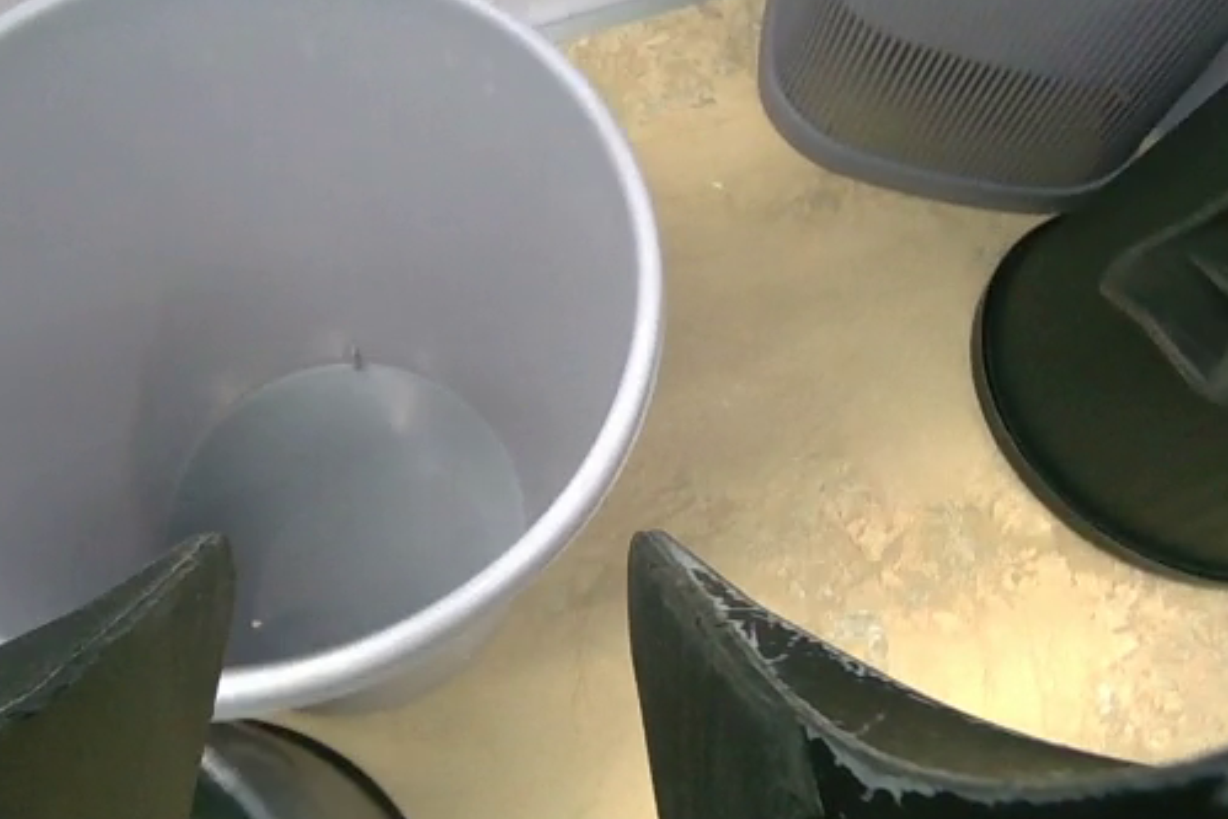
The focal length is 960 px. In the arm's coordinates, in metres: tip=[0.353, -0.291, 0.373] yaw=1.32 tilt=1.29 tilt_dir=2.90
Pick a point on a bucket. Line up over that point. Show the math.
Bucket: pixel (259, 247)
Where the gripper would land: (446, 660)
Gap right in the picture ≈ -0.093 m
Gap up in the picture ≈ 0.209 m
Picture right, in the arm's axes = (cos(yaw), sin(yaw)) = (cos(1.32), sin(1.32)) = (0.248, 0.969)
Picture up, in the arm's axes = (-sin(yaw), cos(yaw)) = (-0.969, 0.248)
Move = gap right × picture right + gap up × picture up = -0.093 × (0.248, 0.969) + 0.209 × (-0.969, 0.248) = (-0.226, -0.038) m
New position = tip + move = (0.353, -0.291) + (-0.226, -0.038) = (0.127, -0.329) m
Length of the move = √((-0.226)² + (-0.038)²) = 0.229 m
Already lined up (within 0.02 m)? 0.229 ≥ 0.02, so no
